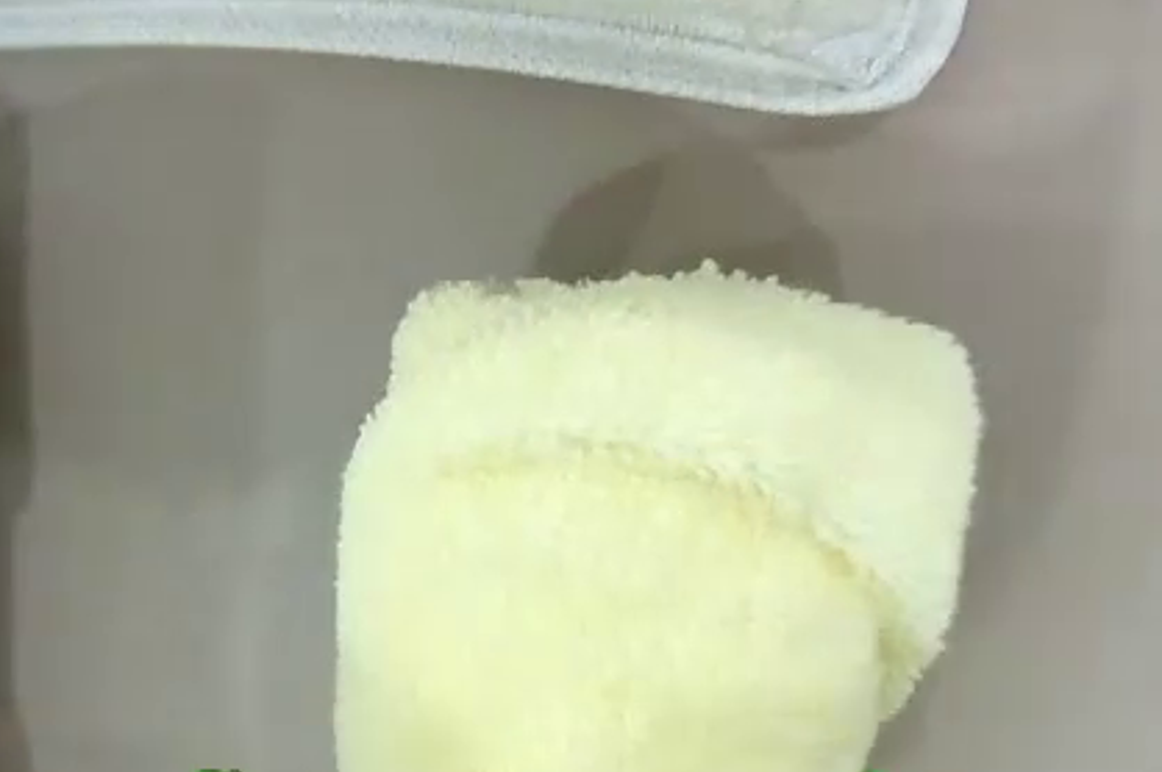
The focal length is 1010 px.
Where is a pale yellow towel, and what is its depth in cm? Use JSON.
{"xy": [637, 673], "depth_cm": 10.2}
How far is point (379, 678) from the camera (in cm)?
11.0
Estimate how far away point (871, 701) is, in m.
0.106
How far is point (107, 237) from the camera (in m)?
0.179
